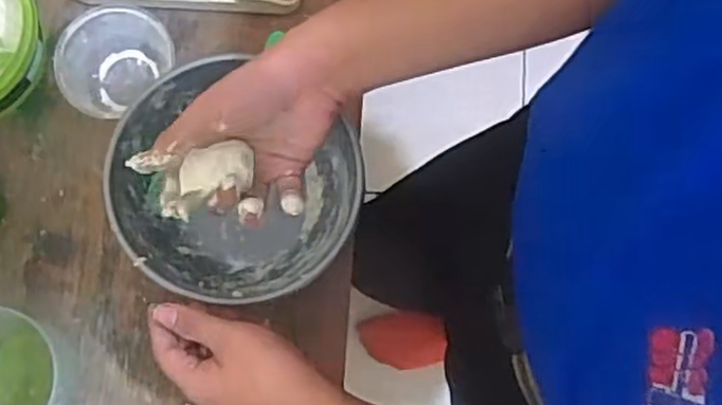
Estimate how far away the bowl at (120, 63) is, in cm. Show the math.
Opposite edges: (51, 61), (175, 61)
Actual size ~ 11.3 cm
Apparent size = 175 - 51 = 124 px
Focal length ~ 770 px
Distance = focal length * actual size / apparent size = 770 * 11.3 / 124 = 70.2 cm
